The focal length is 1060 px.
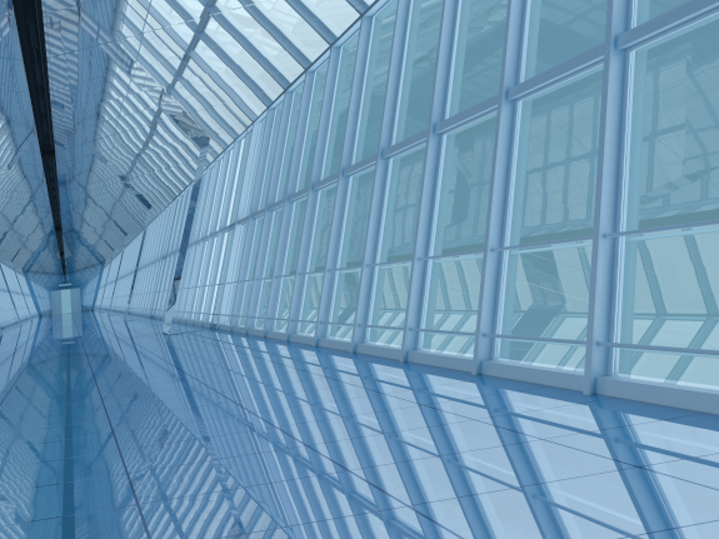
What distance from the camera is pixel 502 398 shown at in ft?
25.1

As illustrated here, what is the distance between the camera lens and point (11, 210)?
1294 inches

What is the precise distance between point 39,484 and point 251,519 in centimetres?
198

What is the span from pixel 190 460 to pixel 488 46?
29.0 metres

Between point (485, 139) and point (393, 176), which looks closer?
point (393, 176)

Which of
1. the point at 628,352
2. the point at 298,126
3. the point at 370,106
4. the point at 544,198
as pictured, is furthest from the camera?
the point at 628,352

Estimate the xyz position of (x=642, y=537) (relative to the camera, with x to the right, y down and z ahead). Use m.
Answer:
(0.89, 0.80, 3.88)

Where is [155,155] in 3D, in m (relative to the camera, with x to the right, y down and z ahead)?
(-4.84, -2.59, 25.45)

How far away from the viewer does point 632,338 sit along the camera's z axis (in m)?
35.6

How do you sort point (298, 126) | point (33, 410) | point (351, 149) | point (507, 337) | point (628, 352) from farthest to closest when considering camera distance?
point (628, 352)
point (298, 126)
point (351, 149)
point (33, 410)
point (507, 337)

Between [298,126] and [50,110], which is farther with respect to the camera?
[298,126]

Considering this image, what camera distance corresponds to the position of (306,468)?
19.1 feet

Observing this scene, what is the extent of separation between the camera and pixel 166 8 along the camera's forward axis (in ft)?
36.3

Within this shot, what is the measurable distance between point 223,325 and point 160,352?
605 cm

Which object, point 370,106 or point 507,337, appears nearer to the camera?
point 507,337

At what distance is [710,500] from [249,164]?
2133cm

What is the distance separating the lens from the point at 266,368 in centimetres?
1237

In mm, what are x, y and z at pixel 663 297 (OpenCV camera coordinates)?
(9769, 670, 36975)

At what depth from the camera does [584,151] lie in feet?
116

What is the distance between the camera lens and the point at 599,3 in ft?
127

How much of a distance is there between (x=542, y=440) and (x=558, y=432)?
23 centimetres

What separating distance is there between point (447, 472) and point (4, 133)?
13.7 meters

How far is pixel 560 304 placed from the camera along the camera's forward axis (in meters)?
32.6
